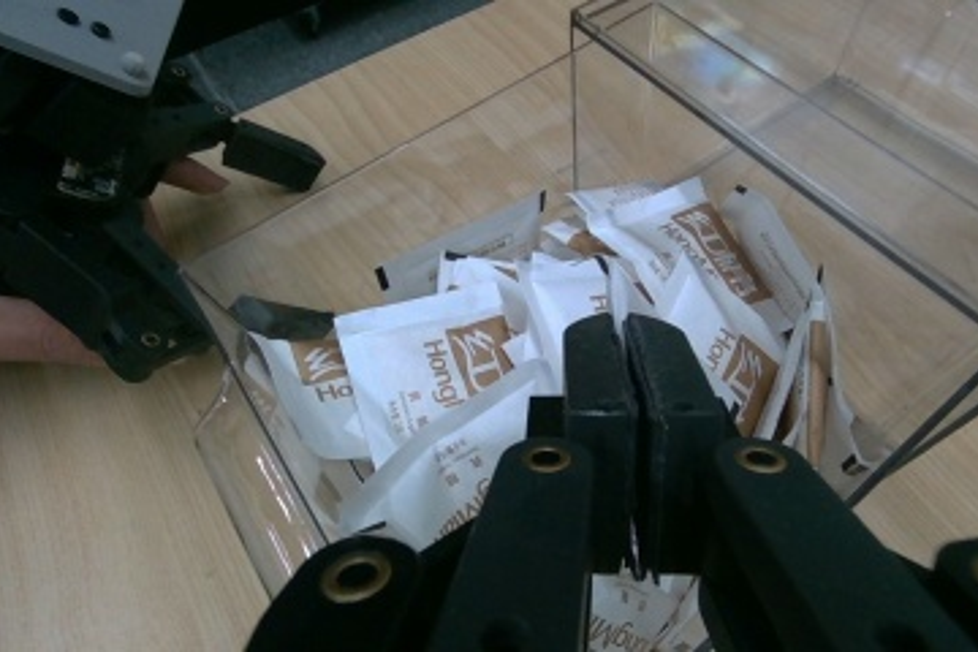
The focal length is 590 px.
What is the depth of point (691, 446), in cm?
7.7
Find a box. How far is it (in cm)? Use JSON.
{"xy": [933, 129], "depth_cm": 30.3}
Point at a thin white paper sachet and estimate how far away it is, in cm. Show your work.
Pixel: (425, 351)
Edges: (356, 392), (503, 354)
Size in pixels = √((503 − 356)² + (392 − 354)²) = 152 px
Actual size ≈ 4.3 cm
Distance = focal length × actual size ÷ size in pixels = 590 × 4.3 ÷ 152 = 16.7 cm
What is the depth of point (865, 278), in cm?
25.8
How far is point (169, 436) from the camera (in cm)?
23.1
